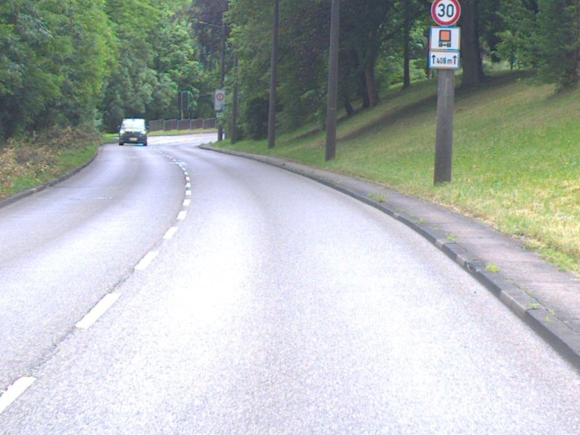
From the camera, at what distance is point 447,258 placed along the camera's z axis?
24.5 metres

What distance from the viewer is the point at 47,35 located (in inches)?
2839

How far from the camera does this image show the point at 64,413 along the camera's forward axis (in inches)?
464

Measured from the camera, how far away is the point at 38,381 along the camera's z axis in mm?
13224

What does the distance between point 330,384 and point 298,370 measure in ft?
2.42

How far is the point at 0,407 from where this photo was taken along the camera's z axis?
39.2ft

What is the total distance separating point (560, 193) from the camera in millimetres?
34035

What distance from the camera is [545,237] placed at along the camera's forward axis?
27678mm

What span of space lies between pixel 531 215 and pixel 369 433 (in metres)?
20.6

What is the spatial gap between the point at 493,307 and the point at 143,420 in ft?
23.9

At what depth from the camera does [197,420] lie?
11604 mm

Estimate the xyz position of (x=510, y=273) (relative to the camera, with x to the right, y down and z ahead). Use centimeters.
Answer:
(209, 53, 2125)

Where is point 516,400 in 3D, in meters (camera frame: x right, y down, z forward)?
(1.26, 1.01, 12.47)

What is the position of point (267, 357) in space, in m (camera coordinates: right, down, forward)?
(-0.14, 0.90, 14.56)

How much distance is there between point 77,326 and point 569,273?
20.9 ft

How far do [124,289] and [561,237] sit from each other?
26.7ft

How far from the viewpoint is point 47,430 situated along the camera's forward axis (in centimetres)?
1116
